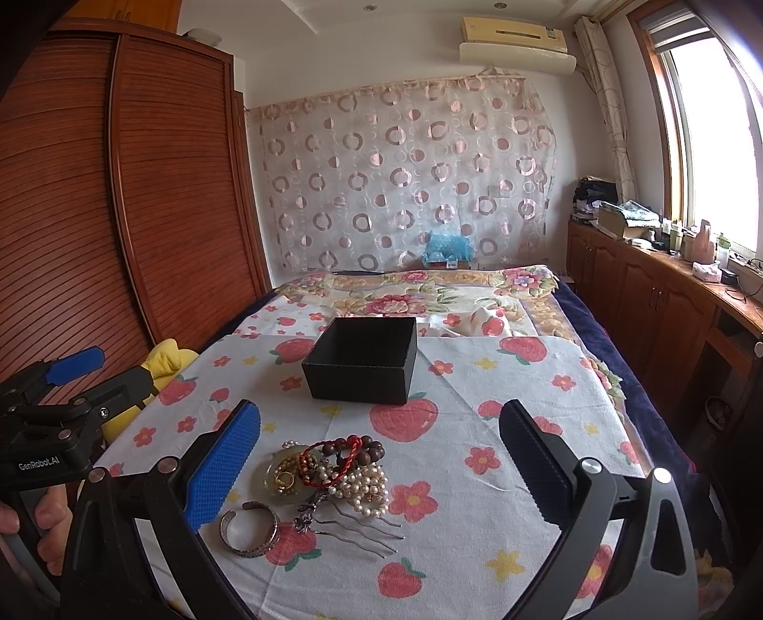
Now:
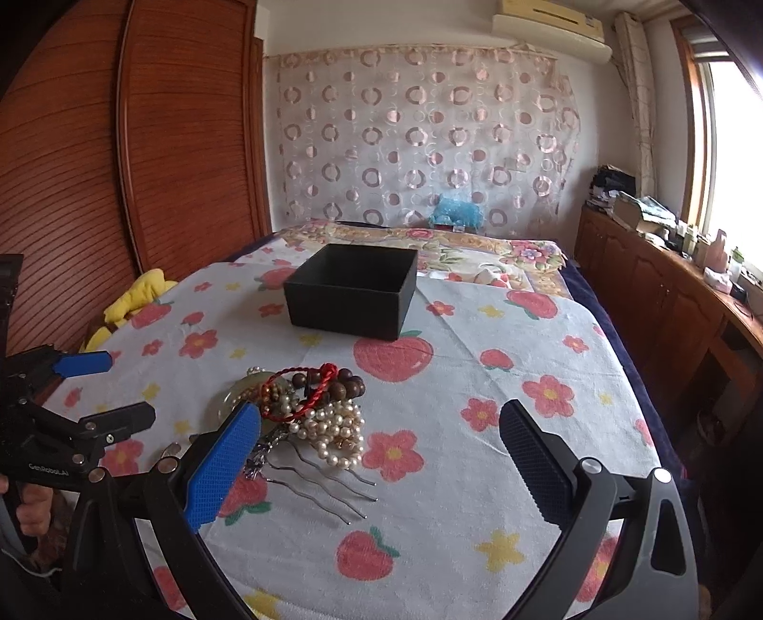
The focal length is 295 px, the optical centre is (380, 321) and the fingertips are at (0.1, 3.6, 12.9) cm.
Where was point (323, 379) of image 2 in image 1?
[351, 450]
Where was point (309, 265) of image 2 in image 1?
[322, 341]
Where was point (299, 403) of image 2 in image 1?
[333, 470]
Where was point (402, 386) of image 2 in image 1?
[415, 444]
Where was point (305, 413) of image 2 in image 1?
[340, 479]
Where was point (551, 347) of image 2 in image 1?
[541, 389]
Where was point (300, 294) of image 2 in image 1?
[318, 373]
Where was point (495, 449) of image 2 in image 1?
[494, 487]
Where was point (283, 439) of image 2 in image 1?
[324, 499]
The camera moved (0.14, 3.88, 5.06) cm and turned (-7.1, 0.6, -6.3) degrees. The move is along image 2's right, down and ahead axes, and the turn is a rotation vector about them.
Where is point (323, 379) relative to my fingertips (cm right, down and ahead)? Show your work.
In image 1: (351, 450)
Lens distortion: too large to triangulate
Estimated depth ≈ 20.7 cm
Right of the camera ≈ -4.1 cm
Down from the camera ≈ 4.2 cm
Offset = (right, down, depth) − fingertips = (-4.1, 4.2, 20.7) − (0.1, 3.6, 12.9) = (-4.2, 0.6, 7.8) cm
Between the fingers? no
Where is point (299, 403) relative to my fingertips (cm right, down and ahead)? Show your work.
In image 1: (333, 470)
Lens distortion: too large to triangulate
Estimated depth ≈ 20.9 cm
Right of the camera ≈ -6.1 cm
Down from the camera ≈ 6.1 cm
Offset = (right, down, depth) − fingertips = (-6.1, 6.1, 20.9) − (0.1, 3.6, 12.9) = (-6.2, 2.5, 8.0) cm
Between the fingers? no
